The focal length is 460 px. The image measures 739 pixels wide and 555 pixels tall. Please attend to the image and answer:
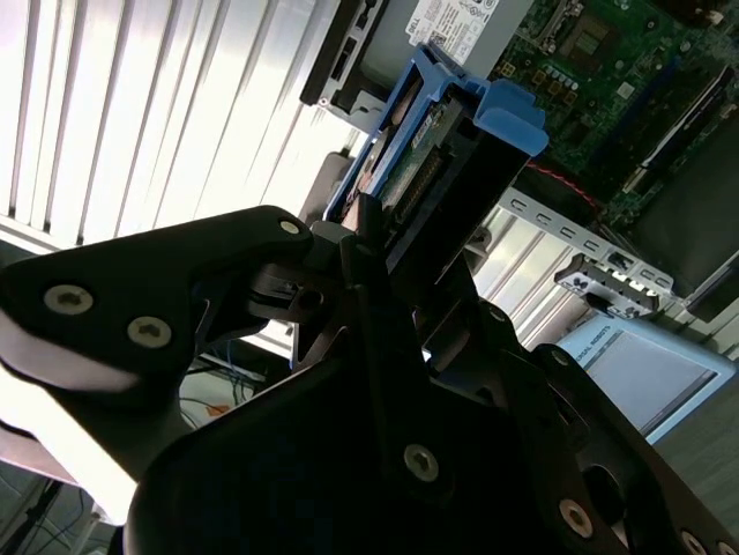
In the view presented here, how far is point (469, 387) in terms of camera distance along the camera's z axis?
4.33 inches

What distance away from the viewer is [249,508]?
5.7 centimetres

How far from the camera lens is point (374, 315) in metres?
0.093

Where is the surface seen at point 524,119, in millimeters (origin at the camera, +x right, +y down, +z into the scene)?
(38, -37, 110)

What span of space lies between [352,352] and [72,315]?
0.153 feet

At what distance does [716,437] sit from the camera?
1.894m

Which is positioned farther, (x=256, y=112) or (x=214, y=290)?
(x=256, y=112)

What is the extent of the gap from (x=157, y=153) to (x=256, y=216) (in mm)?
447

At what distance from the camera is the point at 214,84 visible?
0.450 m

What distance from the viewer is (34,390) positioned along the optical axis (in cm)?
6.6

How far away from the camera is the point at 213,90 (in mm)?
452

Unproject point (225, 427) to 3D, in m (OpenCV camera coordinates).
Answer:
(-0.020, 0.022, 0.065)

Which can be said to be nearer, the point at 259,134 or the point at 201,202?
the point at 259,134

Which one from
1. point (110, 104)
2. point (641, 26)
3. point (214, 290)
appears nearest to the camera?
point (214, 290)

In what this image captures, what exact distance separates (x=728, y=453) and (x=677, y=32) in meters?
2.227

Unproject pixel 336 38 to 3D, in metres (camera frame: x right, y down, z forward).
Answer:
(-0.019, -0.142, 0.274)

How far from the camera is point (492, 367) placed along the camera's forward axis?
10.1cm

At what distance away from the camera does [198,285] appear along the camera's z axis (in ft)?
0.281

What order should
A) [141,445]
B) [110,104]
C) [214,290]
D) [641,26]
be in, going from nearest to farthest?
[141,445] → [214,290] → [641,26] → [110,104]

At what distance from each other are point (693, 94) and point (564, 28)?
11.9cm

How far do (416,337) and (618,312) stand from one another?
1.302 ft

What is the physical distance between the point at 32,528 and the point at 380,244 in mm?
1211

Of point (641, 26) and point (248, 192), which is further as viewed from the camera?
point (248, 192)
